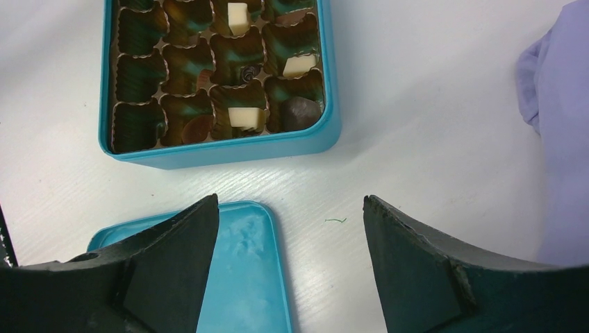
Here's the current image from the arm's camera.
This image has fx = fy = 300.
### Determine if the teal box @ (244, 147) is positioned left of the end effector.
yes

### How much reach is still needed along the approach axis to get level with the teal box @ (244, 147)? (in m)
0.065 m

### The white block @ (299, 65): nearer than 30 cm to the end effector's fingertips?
yes

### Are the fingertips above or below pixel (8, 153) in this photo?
below

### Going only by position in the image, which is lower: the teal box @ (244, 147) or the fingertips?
the fingertips

